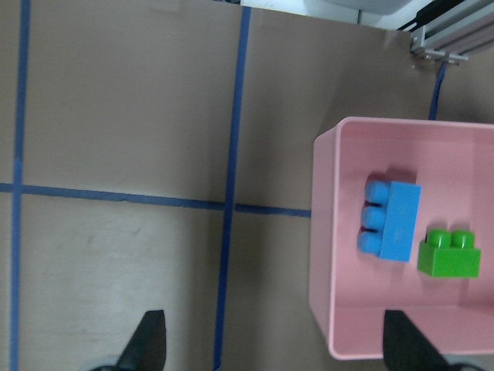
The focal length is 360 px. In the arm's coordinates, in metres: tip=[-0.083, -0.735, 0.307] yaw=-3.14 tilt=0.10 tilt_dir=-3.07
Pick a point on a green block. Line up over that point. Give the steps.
Green block: at (448, 255)
Where the gripper would land: (236, 208)
Error right in the picture ~ 0.264 m
Error up in the picture ~ -0.059 m
Picture right, in the arm's axes = (cos(yaw), sin(yaw)) = (cos(-3.14), sin(-3.14)) = (-1.000, -0.002)
Picture up, in the arm's axes = (-sin(yaw), cos(yaw)) = (0.002, -1.000)
Move = error right * picture right + error up * picture up = 0.264 * (-1.000, -0.002) + (-0.059) * (0.002, -1.000) = (-0.264, 0.058) m
Target = tip + move = (-0.083, -0.735) + (-0.264, 0.058) = (-0.347, -0.677) m
Length of the move = sqrt((-0.264)**2 + 0.058**2) = 0.270 m
Lined up to begin with (within 0.02 m)? 0.270 >= 0.02, so no
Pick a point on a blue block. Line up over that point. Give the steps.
Blue block: at (388, 219)
Where the gripper would land: (236, 208)
Error right in the picture ~ 0.184 m
Error up in the picture ~ -0.011 m
Picture right, in the arm's axes = (cos(yaw), sin(yaw)) = (cos(-3.14), sin(-3.14)) = (-1.000, -0.002)
Picture up, in the arm's axes = (-sin(yaw), cos(yaw)) = (0.002, -1.000)
Move = error right * picture right + error up * picture up = 0.184 * (-1.000, -0.002) + (-0.011) * (0.002, -1.000) = (-0.184, 0.011) m
Target = tip + move = (-0.083, -0.735) + (-0.184, 0.011) = (-0.267, -0.724) m
Length of the move = sqrt((-0.184)**2 + 0.011**2) = 0.184 m
Lined up to begin with (within 0.02 m)? 0.184 >= 0.02, so no
